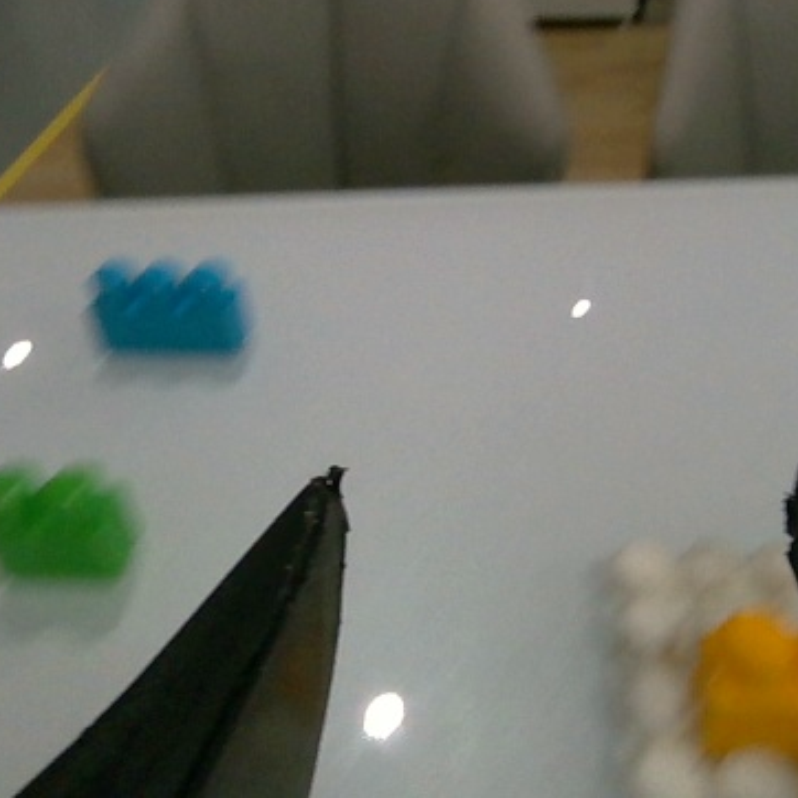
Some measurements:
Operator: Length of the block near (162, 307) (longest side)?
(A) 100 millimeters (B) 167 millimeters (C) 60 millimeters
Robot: A
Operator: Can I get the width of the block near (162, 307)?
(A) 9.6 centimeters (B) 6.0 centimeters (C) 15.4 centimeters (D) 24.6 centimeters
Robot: B
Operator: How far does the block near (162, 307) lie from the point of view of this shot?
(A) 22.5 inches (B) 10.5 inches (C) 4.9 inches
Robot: A
